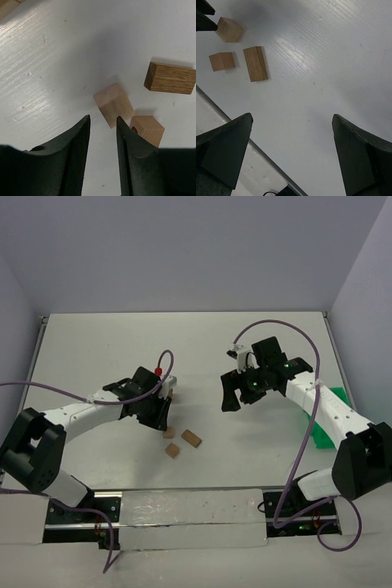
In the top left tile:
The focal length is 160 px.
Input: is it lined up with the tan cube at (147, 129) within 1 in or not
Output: no
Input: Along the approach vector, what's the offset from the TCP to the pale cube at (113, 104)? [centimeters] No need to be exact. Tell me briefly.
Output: The approach depth from the fingertips to the pale cube at (113, 104) is about 1 cm.
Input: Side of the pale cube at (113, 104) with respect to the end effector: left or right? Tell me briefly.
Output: With respect to the fingers, the pale cube at (113, 104) is located on the right.
